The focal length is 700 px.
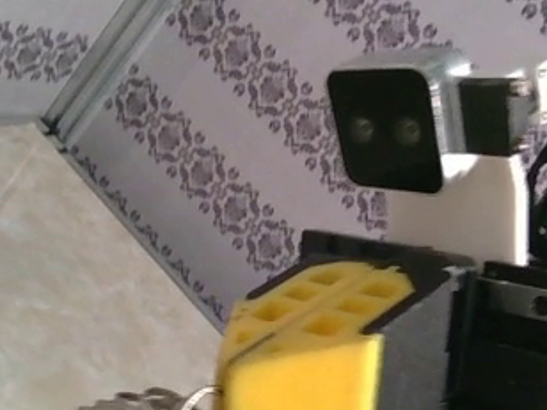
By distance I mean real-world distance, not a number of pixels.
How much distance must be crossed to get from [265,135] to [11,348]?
1.217 feet

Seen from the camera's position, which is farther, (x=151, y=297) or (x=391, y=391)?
(x=151, y=297)

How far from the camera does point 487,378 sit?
8.08 inches

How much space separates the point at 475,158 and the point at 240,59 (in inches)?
24.03

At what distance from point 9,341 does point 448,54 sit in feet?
1.47

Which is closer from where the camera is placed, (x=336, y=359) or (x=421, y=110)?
(x=336, y=359)

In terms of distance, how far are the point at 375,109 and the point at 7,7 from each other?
1.896 ft

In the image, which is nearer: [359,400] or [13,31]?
[359,400]

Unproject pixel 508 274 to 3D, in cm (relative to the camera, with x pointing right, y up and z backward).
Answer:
(7.4, -2.2, -21.6)

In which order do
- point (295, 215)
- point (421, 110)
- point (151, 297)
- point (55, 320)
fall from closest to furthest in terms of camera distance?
point (421, 110)
point (55, 320)
point (151, 297)
point (295, 215)

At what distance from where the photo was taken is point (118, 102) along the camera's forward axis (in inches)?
34.28

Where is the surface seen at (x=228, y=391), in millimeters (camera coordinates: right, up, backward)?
(-11, -45, -170)

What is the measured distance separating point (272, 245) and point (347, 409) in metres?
0.64

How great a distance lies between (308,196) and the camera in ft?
2.58

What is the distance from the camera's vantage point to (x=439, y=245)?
236 mm

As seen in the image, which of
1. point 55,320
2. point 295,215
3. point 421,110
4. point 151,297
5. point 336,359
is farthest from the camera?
point 295,215

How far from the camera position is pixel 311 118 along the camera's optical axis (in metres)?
0.77

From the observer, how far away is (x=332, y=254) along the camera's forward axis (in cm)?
24.8

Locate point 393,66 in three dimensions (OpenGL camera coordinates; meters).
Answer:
(0.037, 0.042, -0.212)

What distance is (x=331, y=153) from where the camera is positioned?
0.77 metres

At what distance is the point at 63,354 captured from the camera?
574 mm

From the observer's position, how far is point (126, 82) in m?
0.86

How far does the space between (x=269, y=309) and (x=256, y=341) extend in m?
0.02
